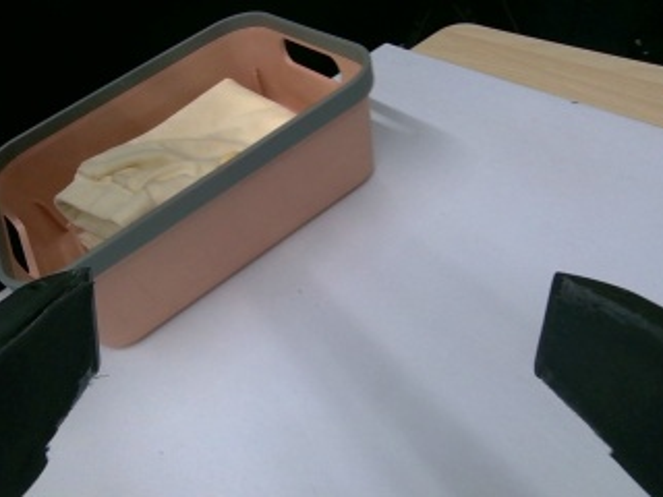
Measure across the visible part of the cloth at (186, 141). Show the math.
Physical span ≈ 19.2 cm
Endpoints: (68, 218), (258, 95)
Span in pixels = √((258 - 68)² + (218 - 95)²) = 226 px
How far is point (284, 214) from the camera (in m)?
0.31
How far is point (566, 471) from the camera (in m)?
0.19
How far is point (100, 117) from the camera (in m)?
0.39
